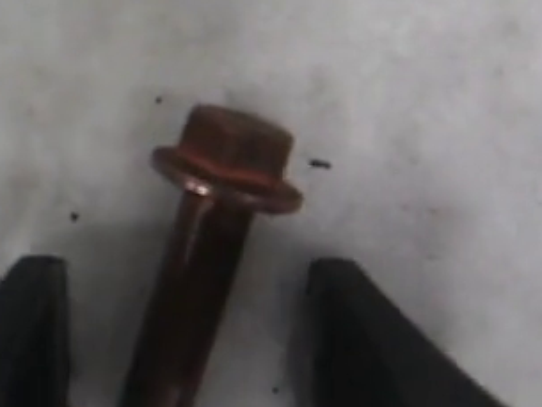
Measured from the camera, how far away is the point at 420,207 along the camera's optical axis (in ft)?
0.413

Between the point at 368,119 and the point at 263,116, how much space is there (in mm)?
14

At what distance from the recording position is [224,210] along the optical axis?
113 mm

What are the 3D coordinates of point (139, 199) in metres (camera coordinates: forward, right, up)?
(0.123, -0.018, 0.000)

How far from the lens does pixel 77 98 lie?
120 millimetres

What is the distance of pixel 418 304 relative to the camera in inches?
5.05

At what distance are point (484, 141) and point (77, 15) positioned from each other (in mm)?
59

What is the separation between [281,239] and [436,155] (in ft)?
0.080

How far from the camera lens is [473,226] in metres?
0.127

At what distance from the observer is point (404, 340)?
9.8cm

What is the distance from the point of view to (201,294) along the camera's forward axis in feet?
0.378

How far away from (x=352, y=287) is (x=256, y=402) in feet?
0.094

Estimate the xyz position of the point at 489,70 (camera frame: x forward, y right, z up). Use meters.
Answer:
(0.123, 0.030, 0.018)

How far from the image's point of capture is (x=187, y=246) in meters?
0.115

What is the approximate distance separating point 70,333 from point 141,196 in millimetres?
22

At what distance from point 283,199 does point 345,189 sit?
0.016 m

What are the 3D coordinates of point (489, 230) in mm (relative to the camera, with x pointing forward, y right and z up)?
(127, 30, -3)

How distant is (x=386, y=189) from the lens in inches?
4.93
